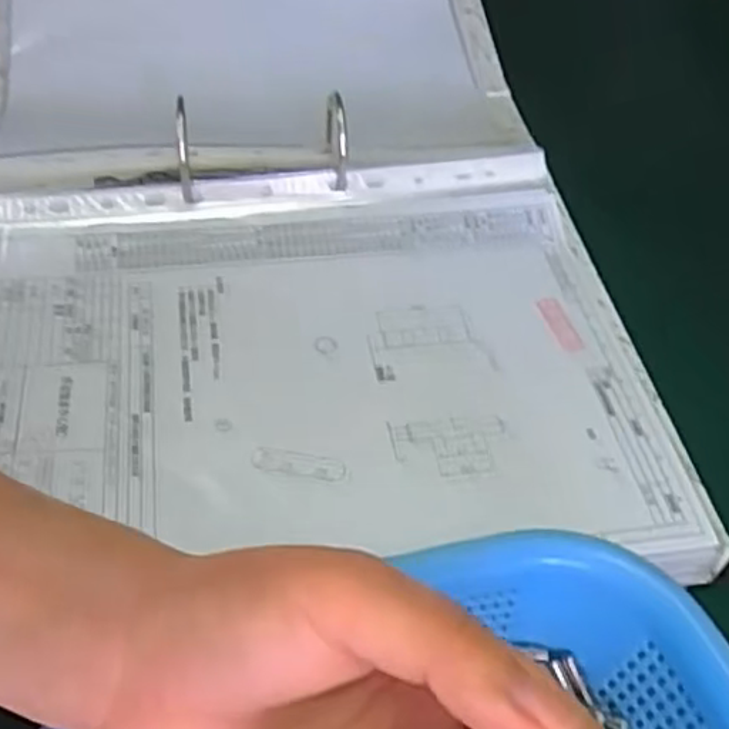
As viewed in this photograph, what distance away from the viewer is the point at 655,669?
28.8cm

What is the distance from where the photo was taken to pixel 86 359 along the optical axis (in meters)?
0.39

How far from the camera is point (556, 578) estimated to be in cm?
29.1

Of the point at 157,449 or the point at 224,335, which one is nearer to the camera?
the point at 157,449

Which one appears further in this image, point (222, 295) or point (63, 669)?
point (222, 295)

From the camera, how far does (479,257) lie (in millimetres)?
454

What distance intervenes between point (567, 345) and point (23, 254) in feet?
0.87

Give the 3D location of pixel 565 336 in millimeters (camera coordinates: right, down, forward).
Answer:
(95, -13, 420)

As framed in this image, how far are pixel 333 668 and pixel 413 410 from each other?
0.20m

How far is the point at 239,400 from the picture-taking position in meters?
0.38

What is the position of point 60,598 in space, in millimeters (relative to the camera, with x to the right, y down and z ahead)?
(-76, 59, 215)

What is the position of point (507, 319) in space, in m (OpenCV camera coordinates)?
(0.068, -0.022, 0.424)

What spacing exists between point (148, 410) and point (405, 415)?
111 millimetres

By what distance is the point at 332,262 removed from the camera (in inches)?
17.13

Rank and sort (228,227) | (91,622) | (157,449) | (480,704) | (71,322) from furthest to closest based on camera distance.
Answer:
1. (228,227)
2. (71,322)
3. (157,449)
4. (91,622)
5. (480,704)

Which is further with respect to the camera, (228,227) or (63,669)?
(228,227)

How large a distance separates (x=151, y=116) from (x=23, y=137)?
0.07 m

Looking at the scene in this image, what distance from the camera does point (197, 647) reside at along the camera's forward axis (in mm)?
194

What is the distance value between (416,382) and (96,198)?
0.609 feet

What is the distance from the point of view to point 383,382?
395mm

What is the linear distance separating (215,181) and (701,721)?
0.32 m

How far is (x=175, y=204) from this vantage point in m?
0.44

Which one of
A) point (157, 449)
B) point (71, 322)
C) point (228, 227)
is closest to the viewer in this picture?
point (157, 449)
